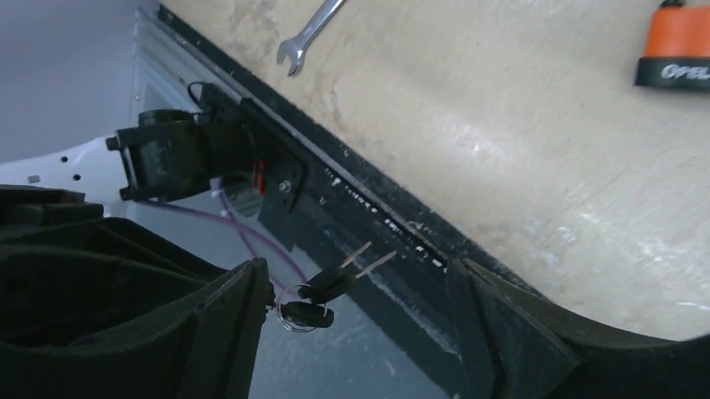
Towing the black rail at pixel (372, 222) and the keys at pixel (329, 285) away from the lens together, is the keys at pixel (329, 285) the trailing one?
Yes
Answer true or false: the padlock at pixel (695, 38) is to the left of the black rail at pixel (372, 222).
False
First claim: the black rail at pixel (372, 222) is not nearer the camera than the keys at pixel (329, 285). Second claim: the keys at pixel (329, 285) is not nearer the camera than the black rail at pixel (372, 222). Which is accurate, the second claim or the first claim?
The first claim
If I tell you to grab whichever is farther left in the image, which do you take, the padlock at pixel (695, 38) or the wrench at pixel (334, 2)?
The wrench
